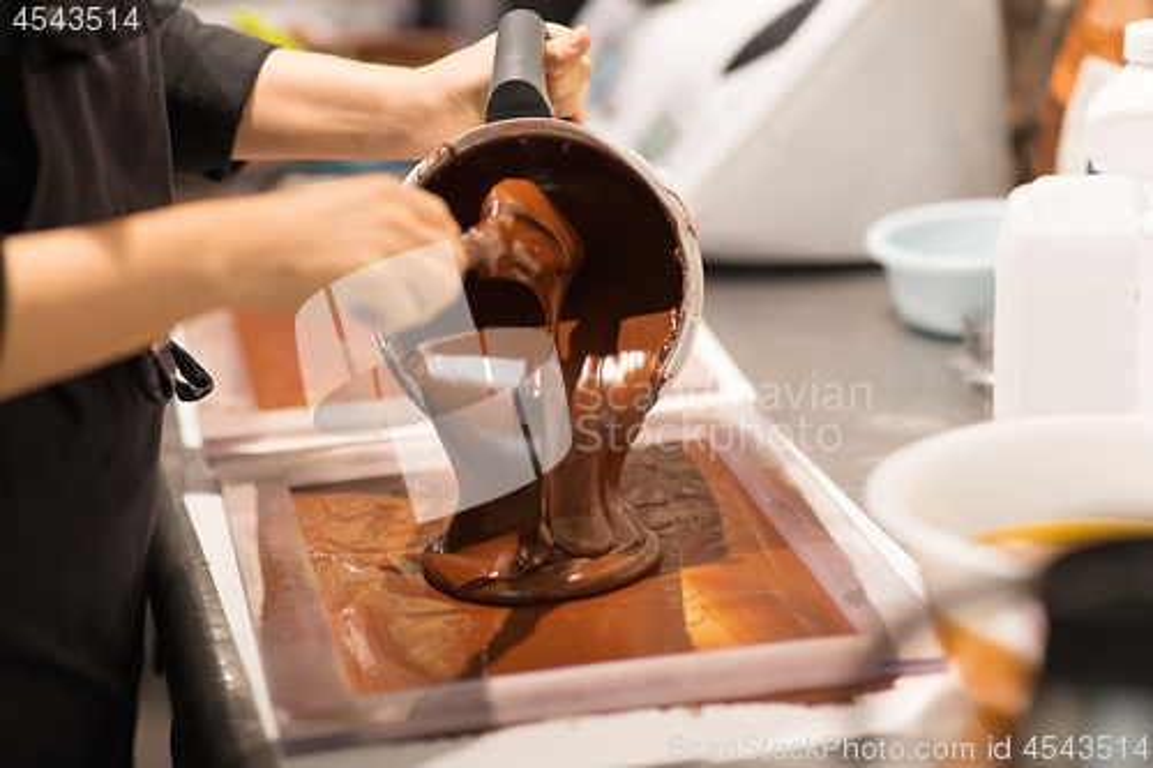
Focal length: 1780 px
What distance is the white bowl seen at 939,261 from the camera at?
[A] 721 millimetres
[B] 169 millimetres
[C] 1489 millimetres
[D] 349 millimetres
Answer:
[C] 1489 millimetres
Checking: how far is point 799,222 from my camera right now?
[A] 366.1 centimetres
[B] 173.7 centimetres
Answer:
[B] 173.7 centimetres
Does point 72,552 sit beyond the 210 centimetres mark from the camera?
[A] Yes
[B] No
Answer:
[B] No
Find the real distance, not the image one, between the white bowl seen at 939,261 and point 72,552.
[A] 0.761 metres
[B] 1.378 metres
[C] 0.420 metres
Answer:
[A] 0.761 metres
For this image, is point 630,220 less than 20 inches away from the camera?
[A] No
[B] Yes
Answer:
[A] No
